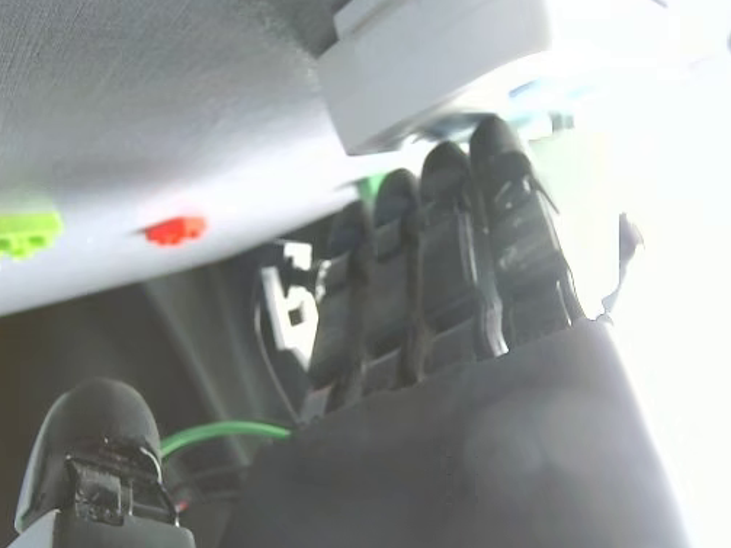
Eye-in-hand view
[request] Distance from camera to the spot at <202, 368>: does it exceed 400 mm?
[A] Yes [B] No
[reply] A
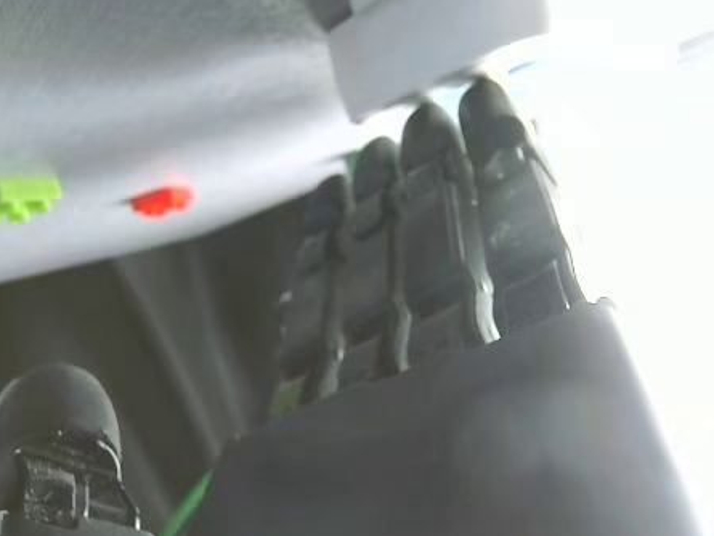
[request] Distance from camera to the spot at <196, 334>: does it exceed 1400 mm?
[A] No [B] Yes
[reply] A
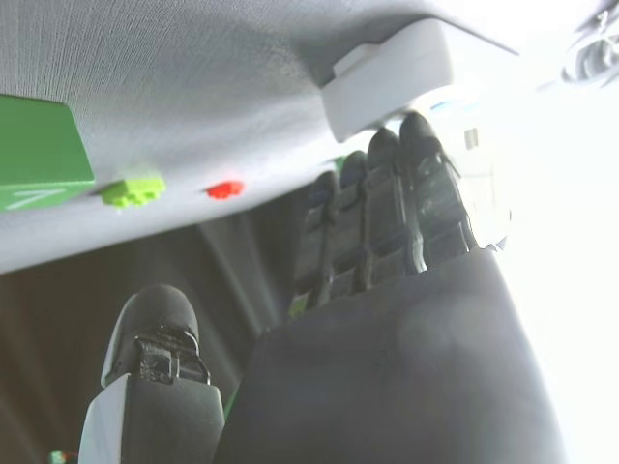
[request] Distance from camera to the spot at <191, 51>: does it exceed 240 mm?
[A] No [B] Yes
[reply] A
